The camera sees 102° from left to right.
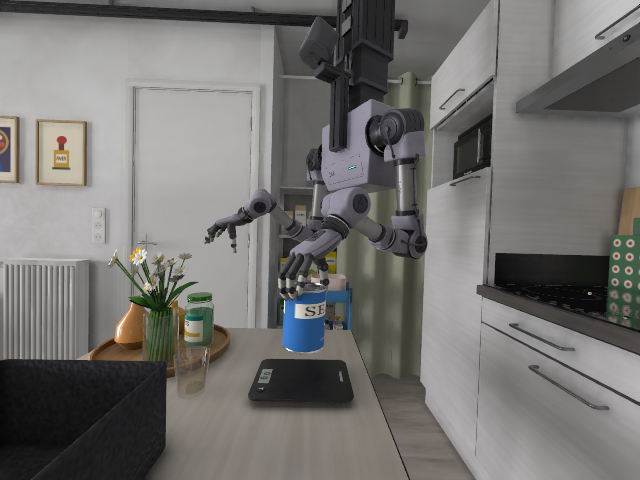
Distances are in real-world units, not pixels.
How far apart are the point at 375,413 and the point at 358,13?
1.16 metres

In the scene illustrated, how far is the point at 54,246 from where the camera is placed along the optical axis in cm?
172.6

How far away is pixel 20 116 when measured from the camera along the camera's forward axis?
1.70 m

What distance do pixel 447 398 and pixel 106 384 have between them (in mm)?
1541

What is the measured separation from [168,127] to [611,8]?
7.107ft

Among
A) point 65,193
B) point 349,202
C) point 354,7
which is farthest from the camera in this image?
point 65,193

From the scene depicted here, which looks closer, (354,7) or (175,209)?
(354,7)

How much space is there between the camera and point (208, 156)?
5.701 ft

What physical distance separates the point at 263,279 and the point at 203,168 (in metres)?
0.84

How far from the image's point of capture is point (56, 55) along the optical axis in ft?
5.57

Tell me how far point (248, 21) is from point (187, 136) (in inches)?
31.87

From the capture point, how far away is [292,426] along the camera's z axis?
0.47 metres

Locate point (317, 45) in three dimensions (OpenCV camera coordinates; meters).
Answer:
(-0.008, -0.606, 0.813)

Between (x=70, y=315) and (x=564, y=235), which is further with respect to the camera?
(x=70, y=315)

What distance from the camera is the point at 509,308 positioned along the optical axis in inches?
38.35

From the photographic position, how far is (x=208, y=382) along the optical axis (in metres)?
0.60

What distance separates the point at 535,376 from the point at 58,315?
8.041 feet

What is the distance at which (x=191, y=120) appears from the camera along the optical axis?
1.73 meters

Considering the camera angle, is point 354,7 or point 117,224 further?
point 117,224

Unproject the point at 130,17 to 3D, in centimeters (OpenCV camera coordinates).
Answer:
(-117.6, -138.1, 162.1)

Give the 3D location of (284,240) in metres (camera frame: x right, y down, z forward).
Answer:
(-0.316, 0.004, 2.321)

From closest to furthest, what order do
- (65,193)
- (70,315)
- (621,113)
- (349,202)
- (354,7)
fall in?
(349,202), (354,7), (621,113), (70,315), (65,193)

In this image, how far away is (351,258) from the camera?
6.459 ft
